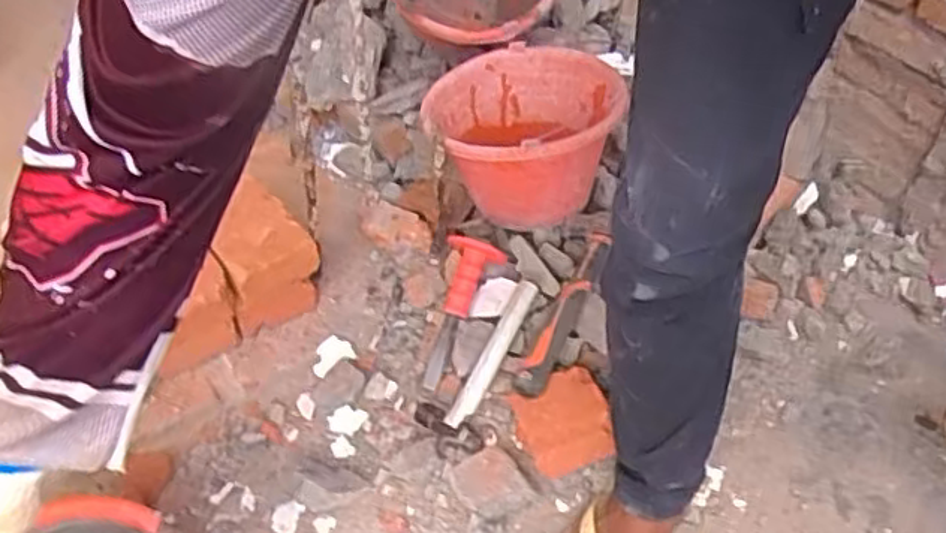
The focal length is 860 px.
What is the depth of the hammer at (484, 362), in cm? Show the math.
Opposite edges: (528, 281), (434, 431)
Actual size parallel to the image plane ≈ 21.3 cm
Size in the image = √((528 - 434)² + (431 - 281)²) = 177 px
Distance = focal length × actual size / size in the image = 860 × 21.3 / 177 = 103.5 cm
